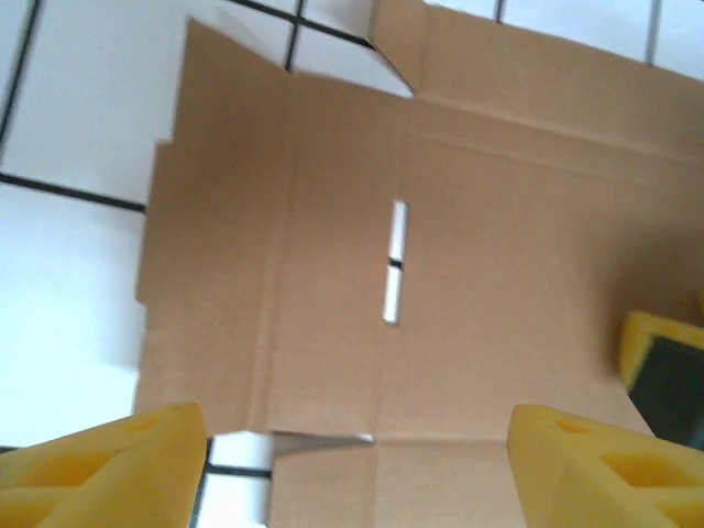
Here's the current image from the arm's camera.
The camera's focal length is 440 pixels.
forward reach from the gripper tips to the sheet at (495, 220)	0.138 meters
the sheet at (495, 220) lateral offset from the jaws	0.071 meters to the right
